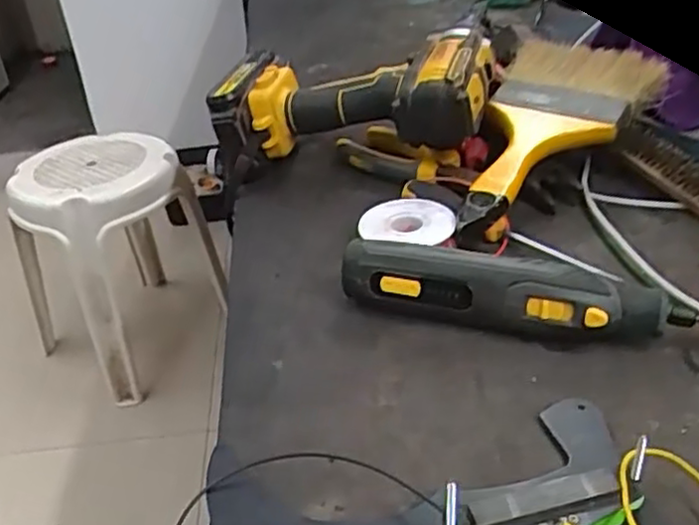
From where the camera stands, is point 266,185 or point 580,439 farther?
point 266,185

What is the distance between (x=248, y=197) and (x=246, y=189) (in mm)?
13

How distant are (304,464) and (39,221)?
3.855 ft

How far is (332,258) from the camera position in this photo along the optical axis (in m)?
0.474

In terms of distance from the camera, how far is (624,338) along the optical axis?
14.61 inches

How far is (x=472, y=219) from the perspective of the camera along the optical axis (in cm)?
45.5

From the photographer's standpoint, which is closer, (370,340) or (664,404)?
(664,404)

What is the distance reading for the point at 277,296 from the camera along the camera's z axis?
0.443 meters

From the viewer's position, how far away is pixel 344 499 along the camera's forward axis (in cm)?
30.5

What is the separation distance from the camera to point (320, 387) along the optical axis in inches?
14.48

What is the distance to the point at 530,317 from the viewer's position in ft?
1.237

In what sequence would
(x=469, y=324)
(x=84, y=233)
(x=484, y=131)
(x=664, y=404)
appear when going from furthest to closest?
(x=84, y=233)
(x=484, y=131)
(x=469, y=324)
(x=664, y=404)

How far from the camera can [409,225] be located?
46.6 centimetres

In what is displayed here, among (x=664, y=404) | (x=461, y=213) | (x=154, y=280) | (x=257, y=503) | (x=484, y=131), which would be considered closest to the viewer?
(x=257, y=503)

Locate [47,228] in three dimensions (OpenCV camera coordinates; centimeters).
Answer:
(-56.0, -6.3, 131.6)

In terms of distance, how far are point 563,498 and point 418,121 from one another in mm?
317

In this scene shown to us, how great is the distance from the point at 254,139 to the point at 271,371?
23.6 centimetres

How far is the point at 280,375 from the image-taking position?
1.242ft

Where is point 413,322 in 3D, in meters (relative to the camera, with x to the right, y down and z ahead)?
(0.037, 0.034, 0.405)

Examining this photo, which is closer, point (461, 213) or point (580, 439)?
point (580, 439)

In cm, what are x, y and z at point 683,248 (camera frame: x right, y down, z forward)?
(21.8, -0.9, 46.4)

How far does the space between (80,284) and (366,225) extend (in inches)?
41.20

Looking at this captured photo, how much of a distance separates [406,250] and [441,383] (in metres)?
0.081
